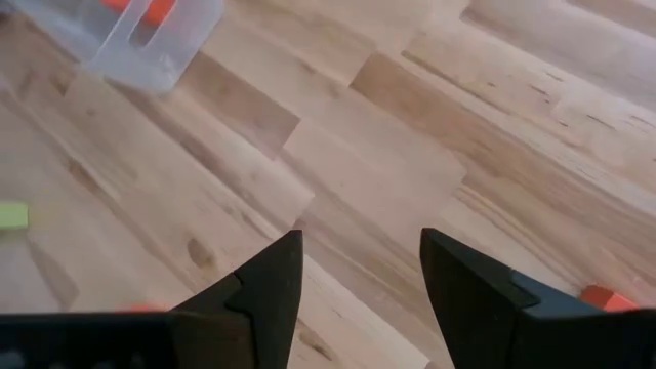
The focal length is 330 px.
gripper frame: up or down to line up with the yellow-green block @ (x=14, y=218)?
down
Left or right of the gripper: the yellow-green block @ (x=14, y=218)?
left
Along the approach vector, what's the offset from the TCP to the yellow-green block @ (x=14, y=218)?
about 8.9 inches
